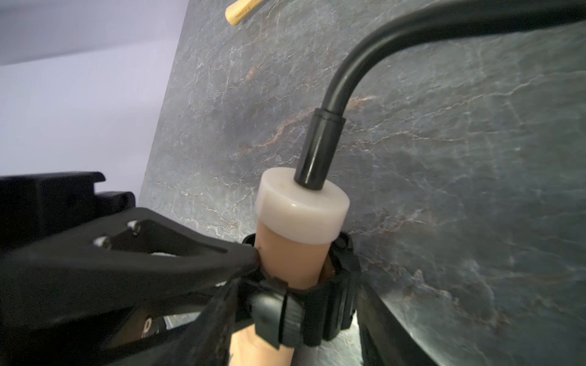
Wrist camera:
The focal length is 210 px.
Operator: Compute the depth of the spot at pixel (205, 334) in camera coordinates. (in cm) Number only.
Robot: 6.5
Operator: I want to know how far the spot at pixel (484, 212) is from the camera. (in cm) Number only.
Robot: 10.3
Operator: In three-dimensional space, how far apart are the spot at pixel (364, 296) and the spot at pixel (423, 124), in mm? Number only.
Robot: 101
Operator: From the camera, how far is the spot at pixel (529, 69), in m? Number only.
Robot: 0.101
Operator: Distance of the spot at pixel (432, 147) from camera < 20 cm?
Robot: Yes
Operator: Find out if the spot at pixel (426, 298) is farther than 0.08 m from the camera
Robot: Yes
